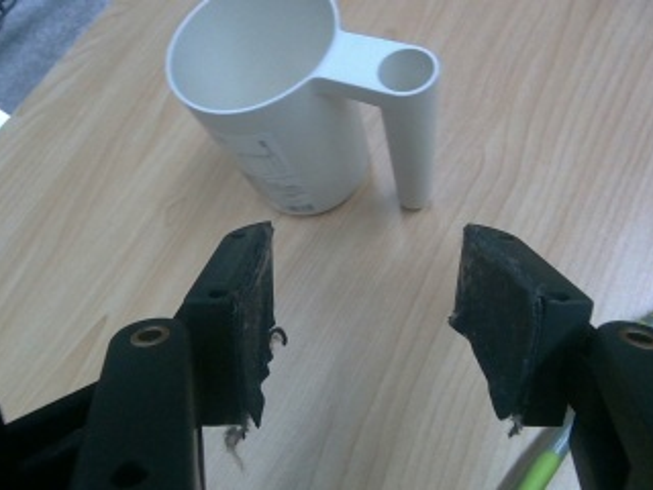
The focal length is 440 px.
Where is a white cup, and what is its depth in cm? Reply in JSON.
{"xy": [270, 72], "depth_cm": 23.2}
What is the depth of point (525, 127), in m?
0.24
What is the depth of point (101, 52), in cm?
35.2
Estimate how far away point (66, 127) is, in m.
0.33
